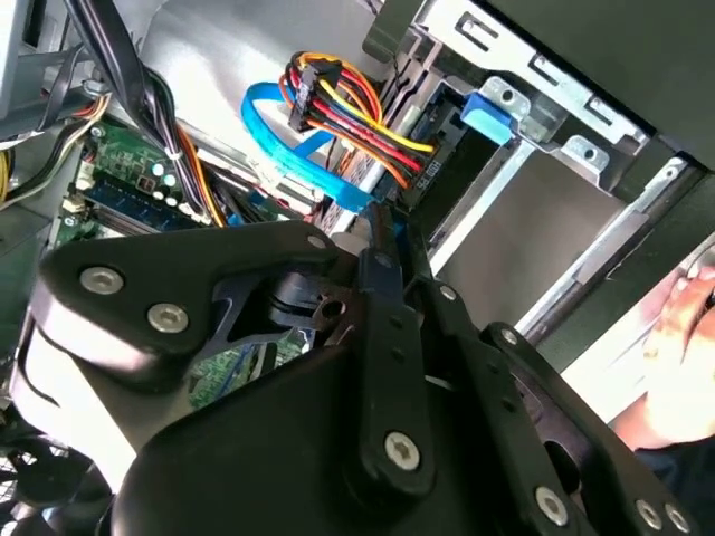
the blue bracket seen at (483, 116) max extent = 18 millimeters.
